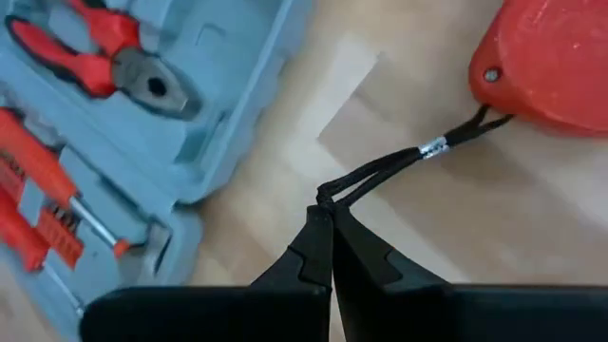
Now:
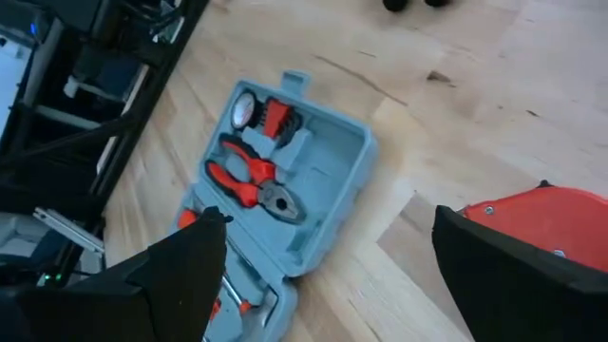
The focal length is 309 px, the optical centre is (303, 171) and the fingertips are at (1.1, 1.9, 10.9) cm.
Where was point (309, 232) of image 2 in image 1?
[208, 130]
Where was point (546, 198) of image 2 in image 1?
out of view
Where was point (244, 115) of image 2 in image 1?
out of view
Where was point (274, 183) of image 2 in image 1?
[140, 53]
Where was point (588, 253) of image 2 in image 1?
out of view
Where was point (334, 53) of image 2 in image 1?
out of view
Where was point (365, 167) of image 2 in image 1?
[298, 18]
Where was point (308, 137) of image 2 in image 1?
out of view
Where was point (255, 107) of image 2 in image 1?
out of view
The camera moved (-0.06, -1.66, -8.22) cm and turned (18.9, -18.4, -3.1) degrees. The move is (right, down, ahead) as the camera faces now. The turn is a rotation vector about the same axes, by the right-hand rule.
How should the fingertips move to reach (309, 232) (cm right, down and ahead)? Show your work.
Match in image 1: (208, 130)
Lens distortion: small
With the camera's turn undone = (208, 130) rotated by (-18.9, 18.4, 3.1) degrees = (310, 231)
Disparity in x = 310 − 309 = 1 px, too small to triangulate
Depth ≈ 23.4 cm
Right of the camera = (x − centre x) × depth ÷ focal length = (309 − 303) × 23.4 ÷ 309 = 0.5 cm
Down from the camera = (y − centre y) × depth ÷ focal length = (232 − 171) × 23.4 ÷ 309 = 4.6 cm
From the fingertips = (right, down, depth) − fingertips = (0.5, 4.6, 23.4) − (1.1, 1.9, 10.9) = (-0.6, 2.7, 12.5) cm
If I closed now, would that point be between the fingertips? no
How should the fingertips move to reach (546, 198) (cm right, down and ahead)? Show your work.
Match in image 1: out of view, so can't triangulate
Depth ≈ 13.7 cm
Right of the camera = (x − centre x) × depth ÷ focal length = (546 − 303) × 13.7 ÷ 309 = 10.8 cm
Down from the camera = (y − centre y) × depth ÷ focal length = (198 − 171) × 13.7 ÷ 309 = 1.2 cm
From the fingertips = (right, down, depth) − fingertips = (10.8, 1.2, 13.7) − (1.1, 1.9, 10.9) = (9.7, -0.7, 2.8) cm
If I closed now, would that point be between the fingertips? no
